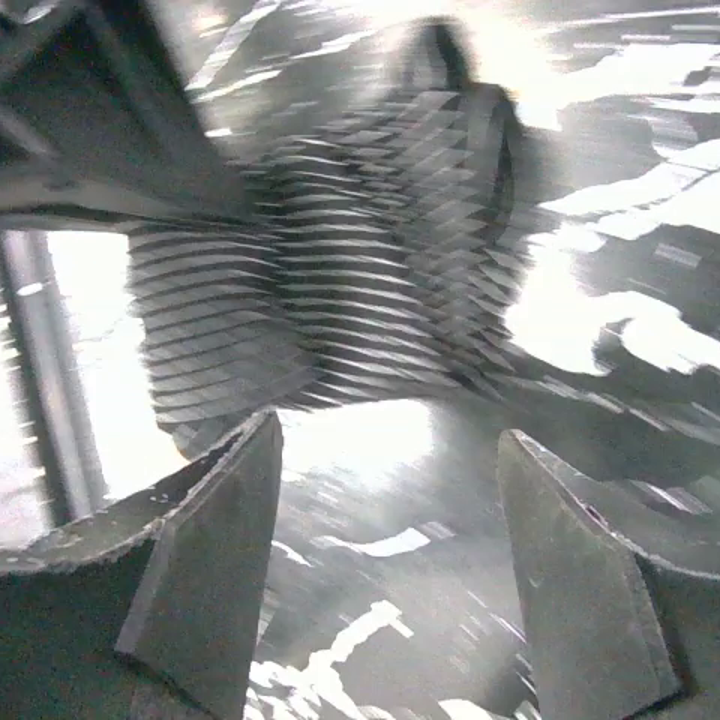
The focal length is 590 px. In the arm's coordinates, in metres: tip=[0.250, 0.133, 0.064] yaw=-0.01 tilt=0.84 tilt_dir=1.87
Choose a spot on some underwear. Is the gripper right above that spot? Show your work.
Underwear: at (341, 287)
Going straight down, the gripper lands at: (439, 409)
Offset right in the picture ≈ -0.030 m
Offset up in the picture ≈ 0.042 m
Picture right, in the arm's axes = (cos(yaw), sin(yaw)) = (cos(-0.01), sin(-0.01)) = (1.000, -0.010)
Picture up, in the arm's axes = (-sin(yaw), cos(yaw)) = (0.010, 1.000)
Move = offset right × picture right + offset up × picture up = -0.030 × (1.000, -0.010) + 0.042 × (0.010, 1.000) = (-0.030, 0.042) m
Goal = tip + move = (0.250, 0.133) + (-0.030, 0.042) = (0.220, 0.175) m
Distance to move = √((-0.030)² + 0.042²) = 0.052 m
Lined up (within 0.02 m)? 0.052 ≥ 0.02, so no
